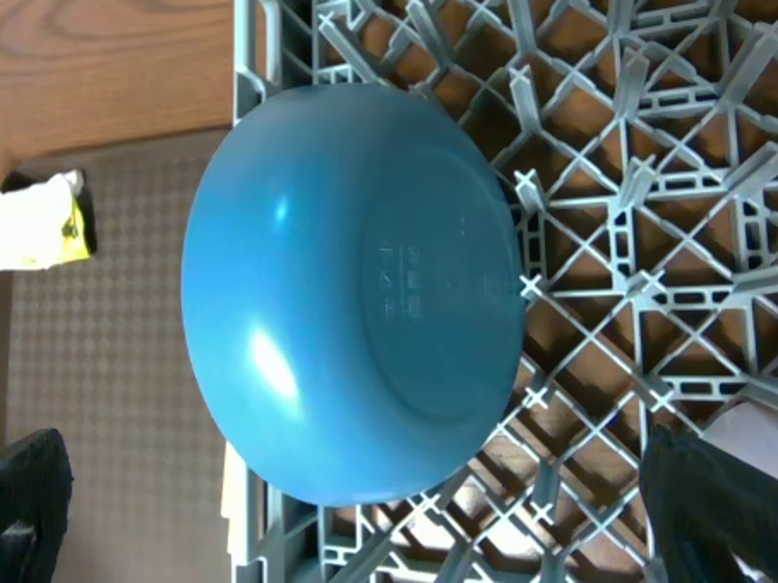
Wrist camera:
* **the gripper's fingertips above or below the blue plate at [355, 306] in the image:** below
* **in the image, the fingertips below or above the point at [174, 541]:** above
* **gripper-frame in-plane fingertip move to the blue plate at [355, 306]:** 0.2 centimeters to the left, 2.2 centimeters down
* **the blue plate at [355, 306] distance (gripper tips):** 10.5 centimeters
